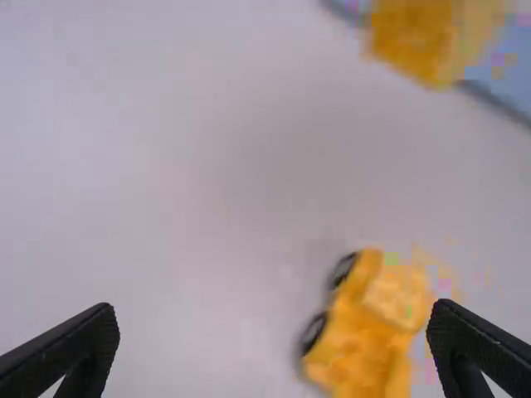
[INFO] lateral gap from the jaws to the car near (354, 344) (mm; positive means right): +47
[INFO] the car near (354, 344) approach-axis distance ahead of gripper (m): 0.061
